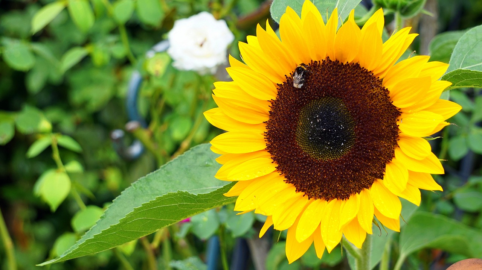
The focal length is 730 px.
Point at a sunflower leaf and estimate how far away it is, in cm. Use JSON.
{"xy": [156, 203], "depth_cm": 42.5}
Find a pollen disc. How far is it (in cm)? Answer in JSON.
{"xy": [332, 130], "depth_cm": 46.5}
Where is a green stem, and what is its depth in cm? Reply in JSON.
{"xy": [63, 170], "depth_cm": 66.7}
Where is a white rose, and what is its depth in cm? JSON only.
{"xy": [199, 43], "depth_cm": 67.1}
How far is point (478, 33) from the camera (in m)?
0.457
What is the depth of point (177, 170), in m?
0.467
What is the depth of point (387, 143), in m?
0.430
